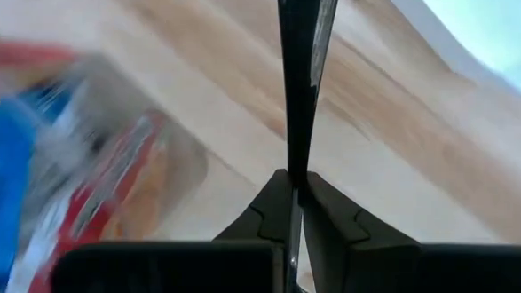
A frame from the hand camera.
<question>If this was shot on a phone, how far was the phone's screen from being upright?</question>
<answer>68 deg.</answer>
